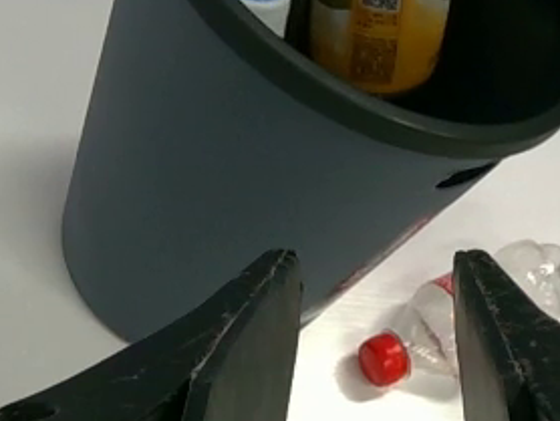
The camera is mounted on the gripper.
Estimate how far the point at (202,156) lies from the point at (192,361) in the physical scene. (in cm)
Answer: Approx. 20.3 cm
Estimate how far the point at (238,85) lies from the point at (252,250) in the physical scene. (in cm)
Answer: Approx. 9.2 cm
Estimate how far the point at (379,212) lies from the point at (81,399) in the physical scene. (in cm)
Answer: Approx. 22.3 cm
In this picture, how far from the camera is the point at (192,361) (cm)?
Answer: Approx. 9.4 cm
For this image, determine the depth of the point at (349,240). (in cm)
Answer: Approx. 31.8 cm
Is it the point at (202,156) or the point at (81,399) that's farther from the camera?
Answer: The point at (202,156)
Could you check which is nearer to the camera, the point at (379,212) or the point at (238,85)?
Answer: The point at (238,85)
